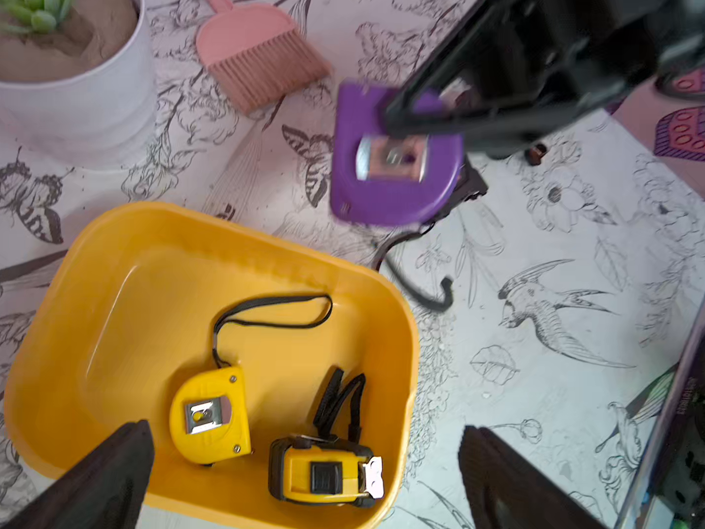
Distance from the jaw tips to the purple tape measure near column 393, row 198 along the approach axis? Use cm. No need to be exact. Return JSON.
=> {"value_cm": 10}
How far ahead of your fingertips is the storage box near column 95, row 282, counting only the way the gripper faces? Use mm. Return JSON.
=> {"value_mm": 144}
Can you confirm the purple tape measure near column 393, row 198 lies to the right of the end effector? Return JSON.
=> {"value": true}
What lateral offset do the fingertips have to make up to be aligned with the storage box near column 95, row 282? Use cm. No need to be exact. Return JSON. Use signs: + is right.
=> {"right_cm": -16}
